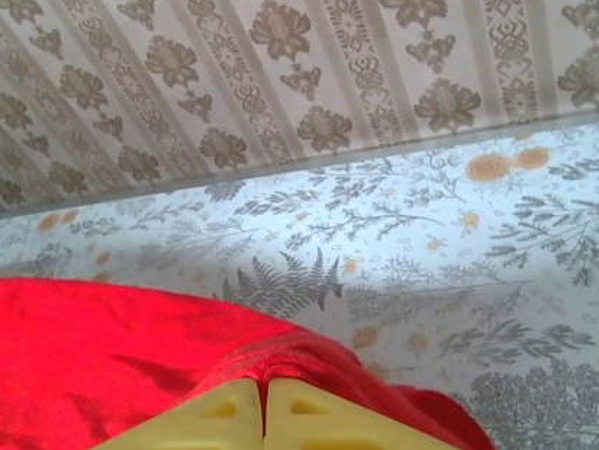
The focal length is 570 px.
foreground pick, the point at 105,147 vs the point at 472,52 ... The point at 472,52
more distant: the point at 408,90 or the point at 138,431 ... The point at 408,90
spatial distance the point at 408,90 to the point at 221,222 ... 25.8 cm
